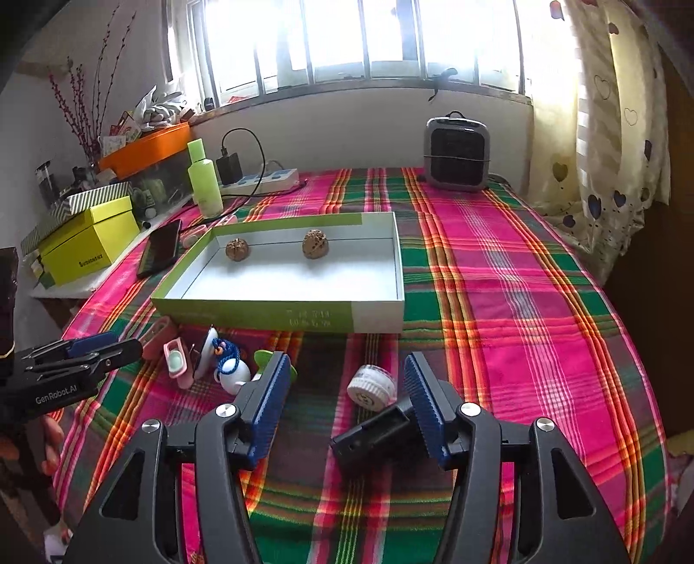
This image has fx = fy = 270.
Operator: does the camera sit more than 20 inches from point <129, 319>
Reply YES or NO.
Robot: NO.
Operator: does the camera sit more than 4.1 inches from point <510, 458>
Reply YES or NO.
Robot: NO.
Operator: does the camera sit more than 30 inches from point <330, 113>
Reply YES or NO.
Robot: NO.
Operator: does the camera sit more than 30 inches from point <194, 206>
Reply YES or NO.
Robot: NO.
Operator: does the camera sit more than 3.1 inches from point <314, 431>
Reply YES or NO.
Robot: YES.
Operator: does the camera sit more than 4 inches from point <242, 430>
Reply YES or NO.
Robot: NO.
